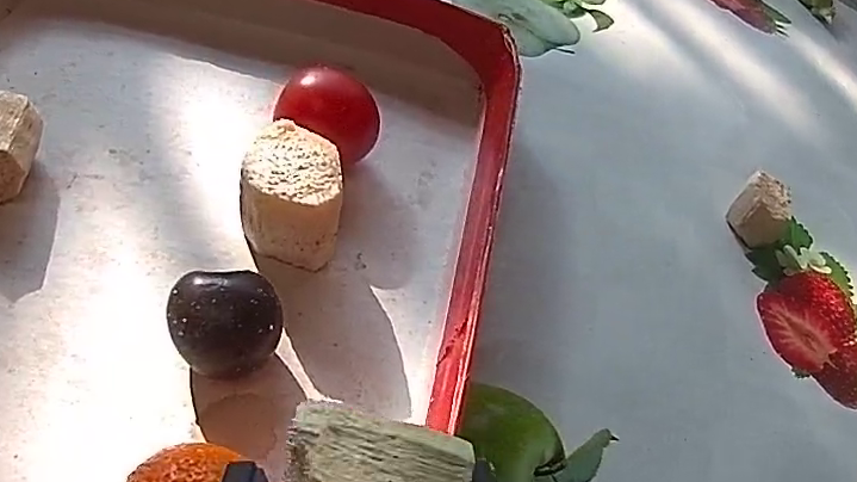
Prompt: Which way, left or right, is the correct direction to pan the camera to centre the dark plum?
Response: left

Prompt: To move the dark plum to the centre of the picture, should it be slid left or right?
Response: right

